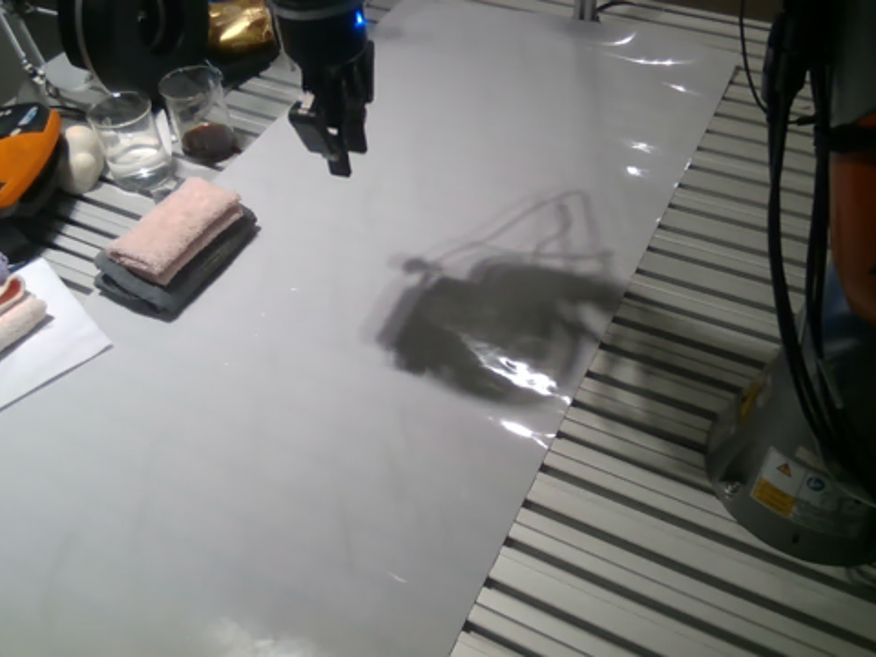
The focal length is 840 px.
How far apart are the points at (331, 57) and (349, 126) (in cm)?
12.8
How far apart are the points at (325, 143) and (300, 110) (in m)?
0.041
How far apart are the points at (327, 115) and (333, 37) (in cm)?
8.9
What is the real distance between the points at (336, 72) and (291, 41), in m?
0.054
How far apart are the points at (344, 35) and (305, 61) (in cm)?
4.1
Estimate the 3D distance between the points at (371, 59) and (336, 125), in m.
0.087
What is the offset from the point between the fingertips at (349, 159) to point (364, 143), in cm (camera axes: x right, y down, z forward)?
1.4, -1.9, 0.9
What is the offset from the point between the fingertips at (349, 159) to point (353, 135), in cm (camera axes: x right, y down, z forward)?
0.3, -2.5, 0.7
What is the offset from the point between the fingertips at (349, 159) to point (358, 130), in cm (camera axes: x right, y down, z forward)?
0.9, -2.9, -0.1
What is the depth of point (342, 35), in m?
0.711
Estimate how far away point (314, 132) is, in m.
0.748
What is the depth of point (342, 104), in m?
0.768
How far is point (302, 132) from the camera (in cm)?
75.5
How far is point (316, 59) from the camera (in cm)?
72.1
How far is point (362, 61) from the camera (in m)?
0.815
